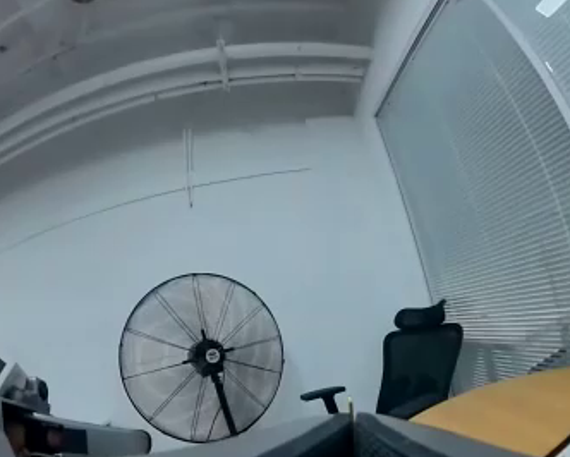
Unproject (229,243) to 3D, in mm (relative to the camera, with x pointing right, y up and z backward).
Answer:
(-352, -87, -1679)

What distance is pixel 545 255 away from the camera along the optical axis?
60.7cm

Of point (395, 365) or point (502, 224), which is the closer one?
point (502, 224)

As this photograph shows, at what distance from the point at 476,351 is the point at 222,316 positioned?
127.4cm

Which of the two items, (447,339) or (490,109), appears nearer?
(490,109)

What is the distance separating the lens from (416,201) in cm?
139.7

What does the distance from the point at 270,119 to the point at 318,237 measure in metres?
1.031

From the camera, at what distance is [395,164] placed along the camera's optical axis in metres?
1.584

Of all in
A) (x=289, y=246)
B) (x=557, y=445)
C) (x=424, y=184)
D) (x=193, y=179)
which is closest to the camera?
(x=557, y=445)

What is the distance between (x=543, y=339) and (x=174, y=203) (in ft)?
7.000

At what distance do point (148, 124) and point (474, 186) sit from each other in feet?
7.461

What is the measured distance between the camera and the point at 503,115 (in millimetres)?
746

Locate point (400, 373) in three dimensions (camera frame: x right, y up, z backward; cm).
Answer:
(57.0, -73.1, -108.3)

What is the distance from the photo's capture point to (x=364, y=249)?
162.3cm

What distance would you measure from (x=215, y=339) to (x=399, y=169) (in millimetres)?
1427

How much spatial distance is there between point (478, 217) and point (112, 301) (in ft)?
6.896

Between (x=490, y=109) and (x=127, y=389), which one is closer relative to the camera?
(x=490, y=109)

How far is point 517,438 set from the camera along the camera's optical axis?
0.266 meters

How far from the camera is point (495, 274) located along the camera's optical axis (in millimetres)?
843

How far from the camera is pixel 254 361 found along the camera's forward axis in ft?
3.767

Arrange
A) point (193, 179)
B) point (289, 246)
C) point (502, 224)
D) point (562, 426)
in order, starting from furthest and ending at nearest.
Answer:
1. point (193, 179)
2. point (289, 246)
3. point (502, 224)
4. point (562, 426)

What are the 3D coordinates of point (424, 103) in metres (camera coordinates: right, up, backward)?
(0.687, 0.687, -1.211)

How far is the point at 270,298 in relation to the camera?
154.8cm
